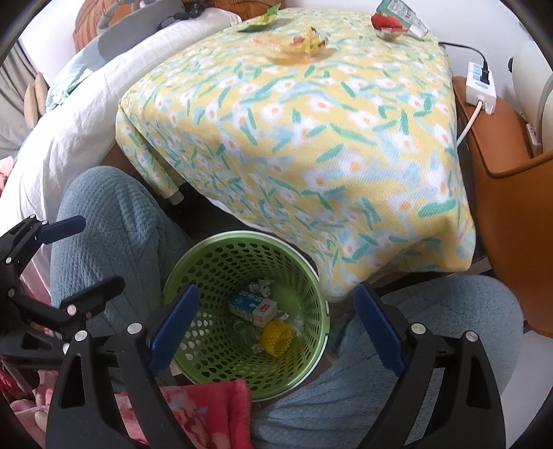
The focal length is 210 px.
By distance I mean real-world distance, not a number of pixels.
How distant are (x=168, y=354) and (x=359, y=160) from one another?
0.434 feet

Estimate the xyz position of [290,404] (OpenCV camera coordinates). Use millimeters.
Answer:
(15, 182, 161)

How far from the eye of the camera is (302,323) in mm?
472

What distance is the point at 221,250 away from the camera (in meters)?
0.360

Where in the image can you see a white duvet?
(69, 137)

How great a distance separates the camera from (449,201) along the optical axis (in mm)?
89

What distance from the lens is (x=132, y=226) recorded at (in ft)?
0.730

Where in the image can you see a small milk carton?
(254, 305)

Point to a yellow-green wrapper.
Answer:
(264, 19)

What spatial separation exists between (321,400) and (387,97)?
0.251 m

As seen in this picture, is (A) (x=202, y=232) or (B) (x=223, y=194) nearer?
(B) (x=223, y=194)

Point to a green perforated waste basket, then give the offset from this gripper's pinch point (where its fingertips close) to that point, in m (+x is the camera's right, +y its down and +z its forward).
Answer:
(311, 276), offset (0.048, 0.032, 0.158)

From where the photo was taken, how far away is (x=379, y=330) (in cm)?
7.7

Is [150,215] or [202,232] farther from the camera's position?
[202,232]

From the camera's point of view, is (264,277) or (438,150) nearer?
(438,150)

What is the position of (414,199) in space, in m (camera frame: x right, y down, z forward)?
(0.075, -0.015, 0.097)

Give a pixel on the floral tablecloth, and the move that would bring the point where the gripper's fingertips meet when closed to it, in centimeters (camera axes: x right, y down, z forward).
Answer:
(311, 137), offset (2.0, -8.9, -1.3)

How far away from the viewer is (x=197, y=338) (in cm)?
35.0

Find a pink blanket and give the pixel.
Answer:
(204, 414)

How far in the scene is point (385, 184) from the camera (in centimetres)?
10.3

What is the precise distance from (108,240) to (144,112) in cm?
15.8

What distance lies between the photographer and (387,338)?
6.9 centimetres

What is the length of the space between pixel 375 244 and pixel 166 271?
0.315 m
